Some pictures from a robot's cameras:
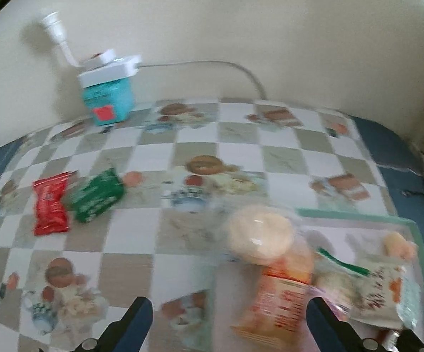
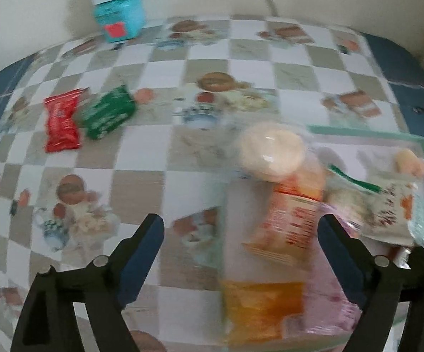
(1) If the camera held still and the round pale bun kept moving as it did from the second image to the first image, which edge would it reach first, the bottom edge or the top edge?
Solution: the bottom edge
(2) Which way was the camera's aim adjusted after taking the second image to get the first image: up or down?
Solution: up
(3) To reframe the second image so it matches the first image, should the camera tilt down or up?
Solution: up
